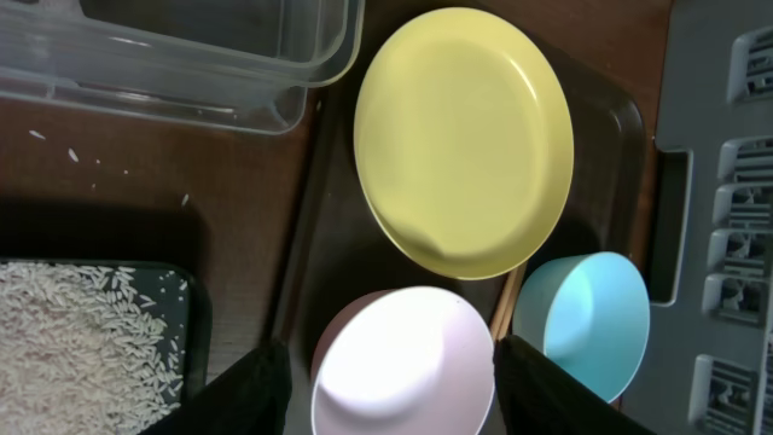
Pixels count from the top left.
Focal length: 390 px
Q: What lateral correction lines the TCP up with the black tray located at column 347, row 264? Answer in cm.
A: Should be 2.7 cm left.
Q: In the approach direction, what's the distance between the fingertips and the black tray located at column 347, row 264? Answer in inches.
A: The black tray located at column 347, row 264 is 5.7 in ahead.
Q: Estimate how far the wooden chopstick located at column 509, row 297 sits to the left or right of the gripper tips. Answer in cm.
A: Roughly 9.5 cm right.
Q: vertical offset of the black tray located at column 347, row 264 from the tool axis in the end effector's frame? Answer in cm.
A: It's 6.6 cm down in the gripper's frame.
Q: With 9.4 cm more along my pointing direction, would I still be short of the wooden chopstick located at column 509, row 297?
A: yes
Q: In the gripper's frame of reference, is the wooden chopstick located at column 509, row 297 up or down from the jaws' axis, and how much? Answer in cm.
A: You'd move 12.1 cm down.
